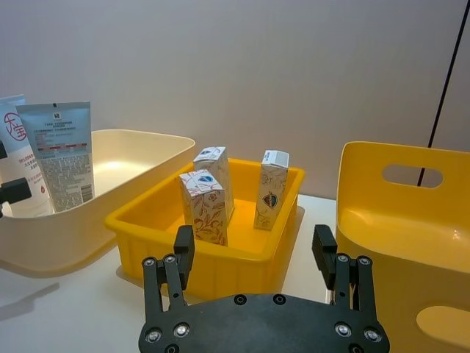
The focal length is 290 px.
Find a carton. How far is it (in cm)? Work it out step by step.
Position in the image: (275, 165)
Edge pixels: (266, 229), (276, 151)
Span in the image = √((276 - 266)² + (229 - 151)²) = 79 px
Physical span ≈ 11.1 cm
Depth = focal length · physical span / span in the image = 290 · 11.1 / 79 = 40.7 cm
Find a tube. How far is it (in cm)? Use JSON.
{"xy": [57, 128], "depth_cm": 34.9}
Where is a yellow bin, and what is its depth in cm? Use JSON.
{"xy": [412, 228], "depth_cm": 42.8}
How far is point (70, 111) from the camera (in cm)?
35.3
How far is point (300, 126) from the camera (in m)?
0.49
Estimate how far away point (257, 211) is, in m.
0.40
